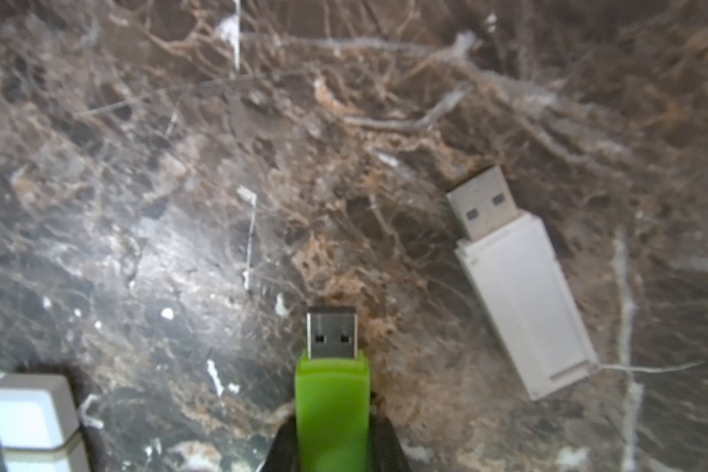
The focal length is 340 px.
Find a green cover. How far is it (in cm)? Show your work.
Pixel: (331, 381)
Edge pixels: (297, 430), (368, 428)
Span in pixels = √((368 − 297)² + (430 − 428)²) = 71 px
True span ≈ 1.8 cm
Distance from the camera = focal length × true span / span in pixels = 340 × 1.8 / 71 = 8.6 cm
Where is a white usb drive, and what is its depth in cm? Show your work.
Pixel: (506, 254)
Edge pixels: (469, 179), (573, 382)
Span in pixels = √((573 − 469)² + (382 − 179)²) = 228 px
True span ≈ 5.3 cm
Distance from the camera = focal length × true span / span in pixels = 340 × 5.3 / 228 = 7.9 cm
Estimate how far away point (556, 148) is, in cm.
7.6
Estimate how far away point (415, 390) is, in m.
0.092
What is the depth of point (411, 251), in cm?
8.2
